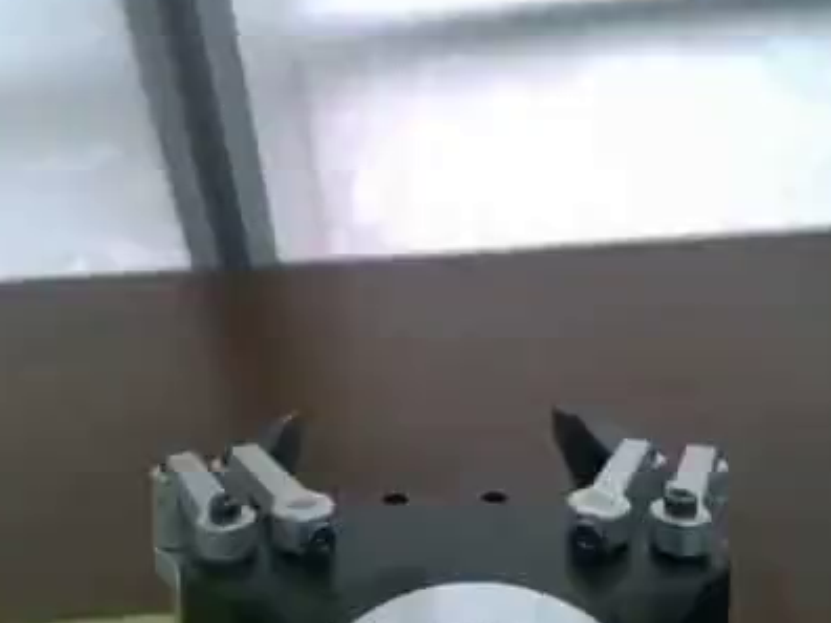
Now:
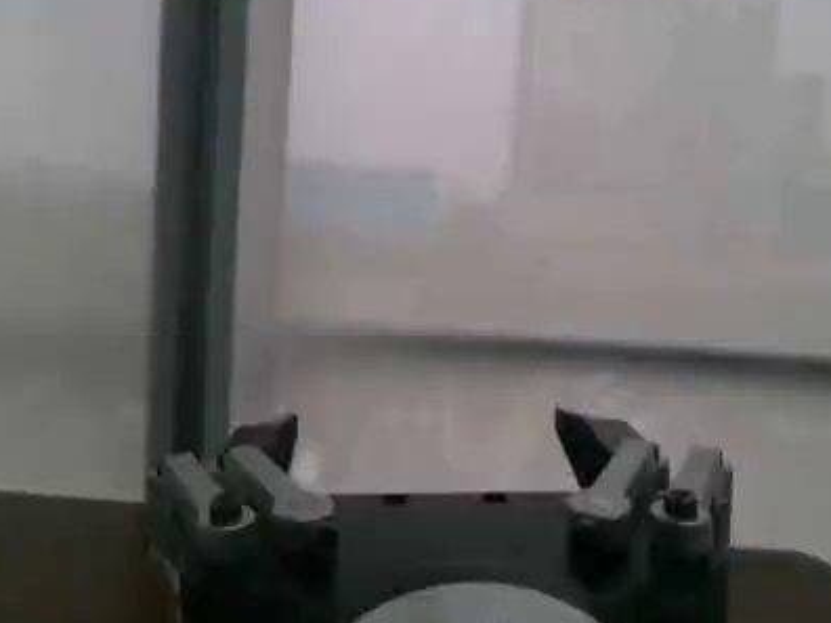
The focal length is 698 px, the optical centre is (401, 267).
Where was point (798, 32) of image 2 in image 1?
out of view
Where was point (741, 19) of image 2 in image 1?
out of view
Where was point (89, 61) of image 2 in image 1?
out of view
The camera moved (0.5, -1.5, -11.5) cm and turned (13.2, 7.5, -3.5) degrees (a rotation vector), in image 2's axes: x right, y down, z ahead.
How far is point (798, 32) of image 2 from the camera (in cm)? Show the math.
In image 1: out of view, so can't triangulate
Estimated depth ≈ 84.7 cm
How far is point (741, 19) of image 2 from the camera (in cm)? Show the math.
In image 1: out of view, so can't triangulate
Estimated depth ≈ 84.5 cm
